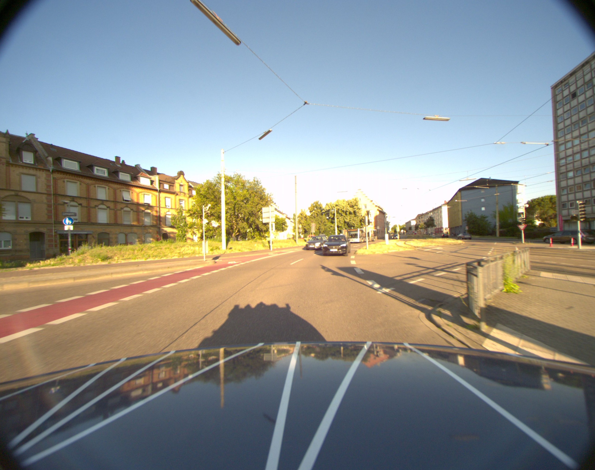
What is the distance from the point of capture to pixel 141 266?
1176cm

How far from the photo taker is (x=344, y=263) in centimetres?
1236

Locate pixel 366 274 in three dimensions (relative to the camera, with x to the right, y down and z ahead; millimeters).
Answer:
(2798, 1557, 8674)

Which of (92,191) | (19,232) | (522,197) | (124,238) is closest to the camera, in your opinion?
(19,232)

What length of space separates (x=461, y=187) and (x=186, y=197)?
79.2 m

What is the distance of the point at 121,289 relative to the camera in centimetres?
697

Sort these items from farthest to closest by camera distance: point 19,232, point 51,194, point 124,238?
point 124,238 → point 51,194 → point 19,232

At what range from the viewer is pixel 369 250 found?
1858 cm

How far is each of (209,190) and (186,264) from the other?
69.1ft

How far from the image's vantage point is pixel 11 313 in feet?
15.9

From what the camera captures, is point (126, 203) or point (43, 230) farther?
point (126, 203)

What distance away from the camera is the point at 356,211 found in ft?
246

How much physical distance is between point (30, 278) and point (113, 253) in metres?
5.22

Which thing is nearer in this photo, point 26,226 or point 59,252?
point 26,226

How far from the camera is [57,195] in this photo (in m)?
26.5

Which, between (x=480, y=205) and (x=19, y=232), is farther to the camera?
(x=480, y=205)

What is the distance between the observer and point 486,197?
63.9 m

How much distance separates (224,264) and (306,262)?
5.06 meters

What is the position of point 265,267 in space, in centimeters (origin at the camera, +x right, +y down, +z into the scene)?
(-186, 165, 1158)

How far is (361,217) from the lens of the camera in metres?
75.0

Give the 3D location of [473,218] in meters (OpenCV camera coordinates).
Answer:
(54.98, -5.79, 65.60)

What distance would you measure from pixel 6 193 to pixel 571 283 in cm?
4530

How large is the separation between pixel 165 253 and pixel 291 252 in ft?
35.1
